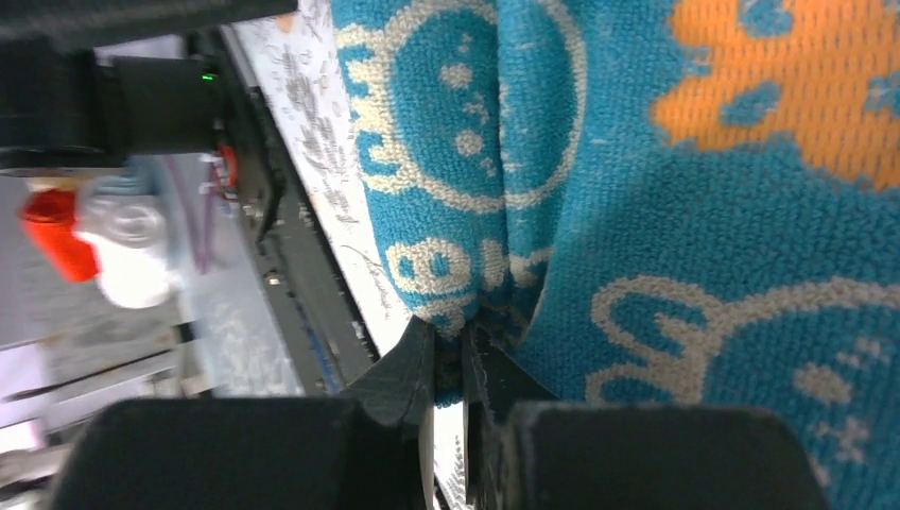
Query: Does aligning the hand with the cloth at <629, 154> involve moving right?
Options: No | Yes
Result: Yes
